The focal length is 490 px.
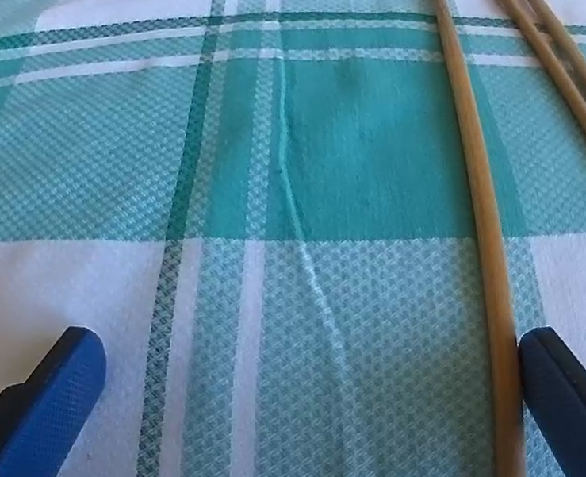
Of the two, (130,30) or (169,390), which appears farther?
(130,30)

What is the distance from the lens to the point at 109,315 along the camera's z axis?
0.119 metres

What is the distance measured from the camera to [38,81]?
0.539 ft

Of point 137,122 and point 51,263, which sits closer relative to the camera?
point 51,263

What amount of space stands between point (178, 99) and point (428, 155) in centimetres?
8.3

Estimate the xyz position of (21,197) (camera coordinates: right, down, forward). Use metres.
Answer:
(-0.086, -0.011, 0.138)

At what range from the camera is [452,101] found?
15.1 centimetres

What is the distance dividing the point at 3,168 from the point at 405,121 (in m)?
0.134

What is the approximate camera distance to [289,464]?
101mm

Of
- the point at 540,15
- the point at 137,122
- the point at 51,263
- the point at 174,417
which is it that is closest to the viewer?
the point at 174,417

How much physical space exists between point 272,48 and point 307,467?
0.135m

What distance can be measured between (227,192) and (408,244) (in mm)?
52

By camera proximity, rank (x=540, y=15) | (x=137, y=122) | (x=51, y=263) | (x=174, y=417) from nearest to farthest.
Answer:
1. (x=174, y=417)
2. (x=51, y=263)
3. (x=137, y=122)
4. (x=540, y=15)

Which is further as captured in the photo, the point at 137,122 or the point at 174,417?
the point at 137,122

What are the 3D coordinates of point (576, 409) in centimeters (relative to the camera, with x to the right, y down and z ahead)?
(5.3, 3.4, 7.8)

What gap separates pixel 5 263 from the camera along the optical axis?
0.127 meters

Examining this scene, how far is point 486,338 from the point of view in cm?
11.3

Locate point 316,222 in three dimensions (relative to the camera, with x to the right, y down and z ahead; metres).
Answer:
(0.006, -0.004, 0.131)

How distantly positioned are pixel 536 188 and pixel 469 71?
0.171 ft

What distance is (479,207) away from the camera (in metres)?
0.130

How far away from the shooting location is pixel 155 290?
12.3cm

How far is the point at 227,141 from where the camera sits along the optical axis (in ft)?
0.475

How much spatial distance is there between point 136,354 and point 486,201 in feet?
0.335
